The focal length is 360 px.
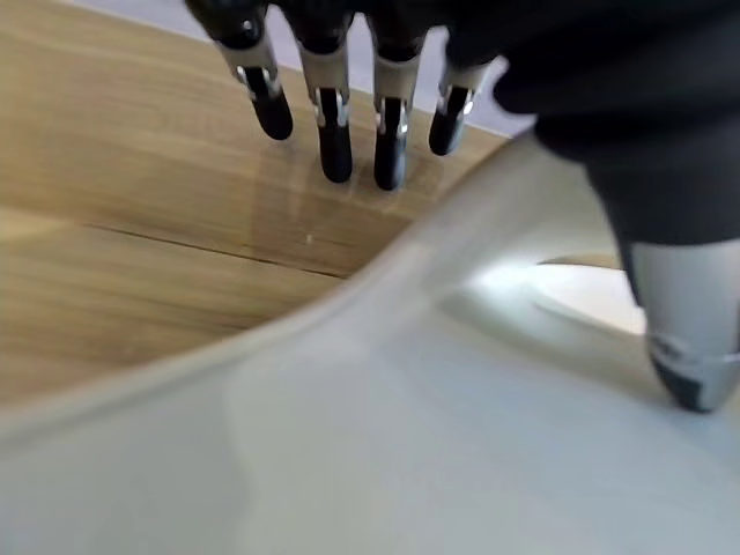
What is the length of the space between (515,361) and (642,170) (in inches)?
2.68

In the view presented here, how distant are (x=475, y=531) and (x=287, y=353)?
0.09 meters

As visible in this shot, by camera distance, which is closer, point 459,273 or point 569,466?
point 569,466

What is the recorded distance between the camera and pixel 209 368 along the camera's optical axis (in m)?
0.12

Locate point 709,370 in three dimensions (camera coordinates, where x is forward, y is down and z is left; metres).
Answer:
(0.112, 0.023, -0.102)

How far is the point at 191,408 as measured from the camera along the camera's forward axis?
104 mm

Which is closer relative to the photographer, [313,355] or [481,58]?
[481,58]

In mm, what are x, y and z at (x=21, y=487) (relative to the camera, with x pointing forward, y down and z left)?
(90, 48, 89)

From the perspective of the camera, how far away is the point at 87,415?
0.328ft

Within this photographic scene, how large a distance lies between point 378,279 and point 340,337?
25mm

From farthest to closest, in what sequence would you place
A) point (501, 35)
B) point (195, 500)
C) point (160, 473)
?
point (195, 500) > point (160, 473) > point (501, 35)

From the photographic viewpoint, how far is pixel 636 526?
0.353ft

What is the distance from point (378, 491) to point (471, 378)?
4.4cm

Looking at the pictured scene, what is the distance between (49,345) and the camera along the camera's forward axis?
14.1cm

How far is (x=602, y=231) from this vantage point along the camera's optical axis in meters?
0.16

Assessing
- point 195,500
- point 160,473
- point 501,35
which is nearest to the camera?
point 501,35

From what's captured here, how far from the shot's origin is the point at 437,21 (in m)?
0.07

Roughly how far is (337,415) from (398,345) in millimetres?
30

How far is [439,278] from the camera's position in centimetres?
13.2

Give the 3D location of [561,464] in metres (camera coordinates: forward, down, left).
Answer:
(0.107, 0.049, -0.054)

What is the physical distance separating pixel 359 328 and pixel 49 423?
3.49 inches

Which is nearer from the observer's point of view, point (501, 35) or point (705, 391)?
point (501, 35)

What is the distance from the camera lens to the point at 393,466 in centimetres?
10.1
